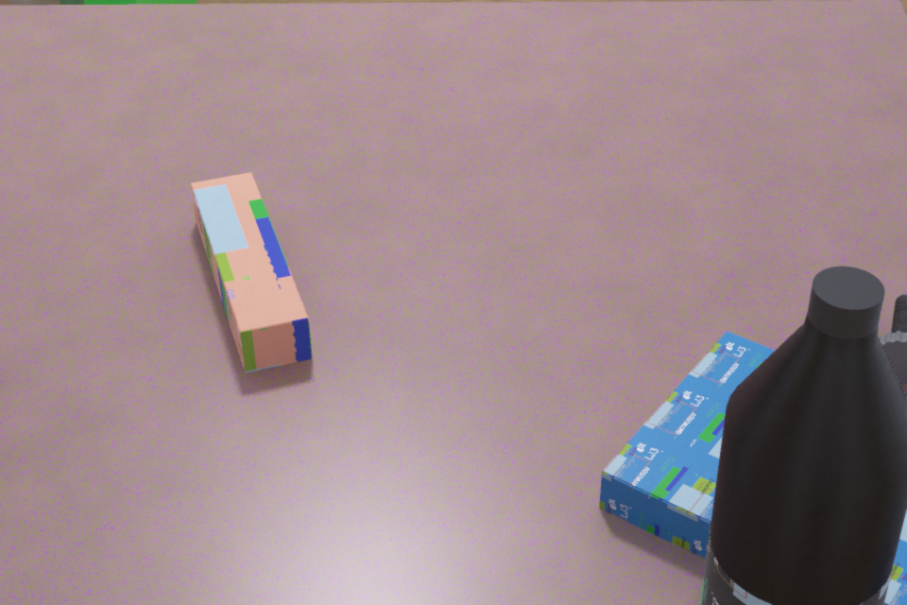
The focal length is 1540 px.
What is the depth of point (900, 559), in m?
0.901
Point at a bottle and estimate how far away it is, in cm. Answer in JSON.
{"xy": [813, 462], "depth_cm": 66.5}
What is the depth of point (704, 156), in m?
1.298
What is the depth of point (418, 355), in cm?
110.0
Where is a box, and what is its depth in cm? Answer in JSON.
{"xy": [251, 273], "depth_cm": 111.5}
